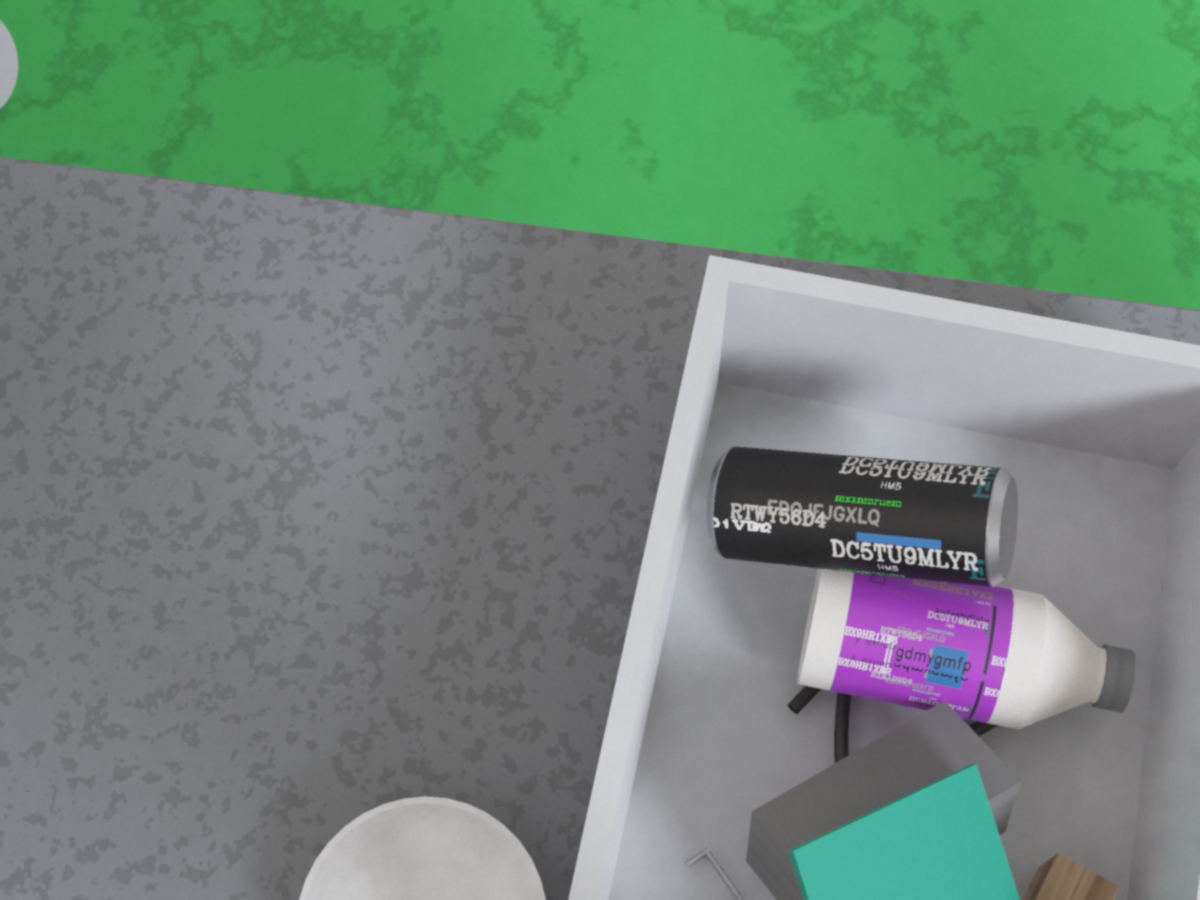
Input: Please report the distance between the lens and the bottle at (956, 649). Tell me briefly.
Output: Approximately 817 mm.
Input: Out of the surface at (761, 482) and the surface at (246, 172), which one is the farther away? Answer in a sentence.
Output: The farther one is the surface at (246, 172).
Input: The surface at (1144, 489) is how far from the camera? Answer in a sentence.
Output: That's 915 mm.
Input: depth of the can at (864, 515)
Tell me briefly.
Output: 793 mm.
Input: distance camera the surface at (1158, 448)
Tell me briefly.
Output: 899 mm from the camera.
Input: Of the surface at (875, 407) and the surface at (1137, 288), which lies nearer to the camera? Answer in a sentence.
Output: It's the surface at (875, 407).
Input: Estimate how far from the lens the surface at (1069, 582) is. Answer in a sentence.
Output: It's 897 mm away.
